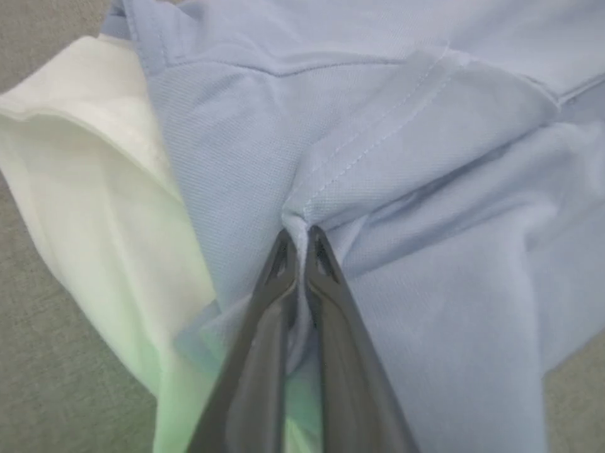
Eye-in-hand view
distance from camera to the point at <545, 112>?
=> Approx. 0.124 metres
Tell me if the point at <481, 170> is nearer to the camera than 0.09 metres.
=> No
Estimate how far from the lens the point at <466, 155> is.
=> Approx. 0.118 metres
